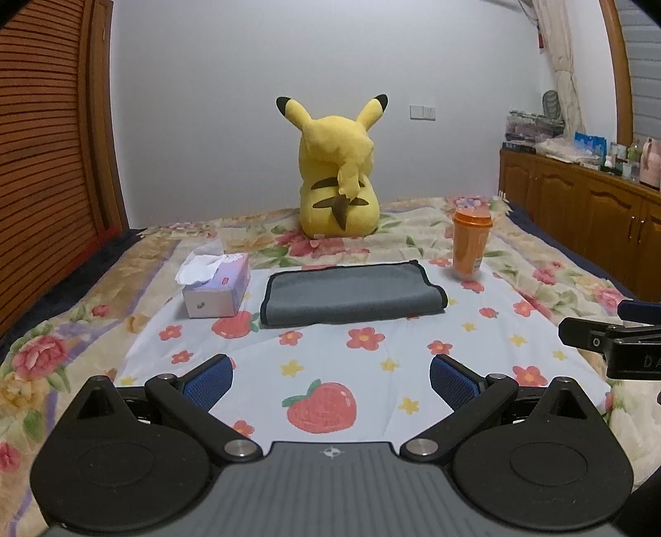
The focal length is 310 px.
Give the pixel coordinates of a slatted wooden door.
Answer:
[50, 145]

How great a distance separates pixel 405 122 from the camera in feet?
5.411

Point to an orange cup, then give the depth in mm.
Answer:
(471,242), 541 mm

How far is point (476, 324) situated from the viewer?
45.1cm

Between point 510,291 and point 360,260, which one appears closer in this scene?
point 510,291

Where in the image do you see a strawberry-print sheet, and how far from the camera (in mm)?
[372, 364], 386 mm

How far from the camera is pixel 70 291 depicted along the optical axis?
0.526 metres

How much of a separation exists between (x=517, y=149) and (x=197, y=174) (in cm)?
201.0

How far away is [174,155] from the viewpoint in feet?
5.186

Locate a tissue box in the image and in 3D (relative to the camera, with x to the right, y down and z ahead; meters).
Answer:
(217, 285), at (-0.189, -0.001, 0.474)

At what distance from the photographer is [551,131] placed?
137.3cm

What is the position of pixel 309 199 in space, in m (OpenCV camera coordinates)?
(-0.070, -0.244, 0.847)

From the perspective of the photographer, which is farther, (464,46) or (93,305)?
(464,46)

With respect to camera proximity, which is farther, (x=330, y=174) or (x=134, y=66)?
(x=134, y=66)

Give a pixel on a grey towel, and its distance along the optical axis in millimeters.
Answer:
[351, 294], 517 millimeters

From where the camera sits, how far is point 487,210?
106.0cm

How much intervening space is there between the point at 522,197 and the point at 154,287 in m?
1.969

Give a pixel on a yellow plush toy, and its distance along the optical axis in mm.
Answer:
(337, 178), 811 mm

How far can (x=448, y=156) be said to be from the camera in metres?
1.765

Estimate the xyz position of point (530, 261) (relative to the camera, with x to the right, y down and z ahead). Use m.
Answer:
(0.526, -0.066, 0.703)

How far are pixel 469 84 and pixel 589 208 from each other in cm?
109.3

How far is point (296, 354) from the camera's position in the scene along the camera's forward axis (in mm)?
407

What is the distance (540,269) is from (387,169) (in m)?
1.329
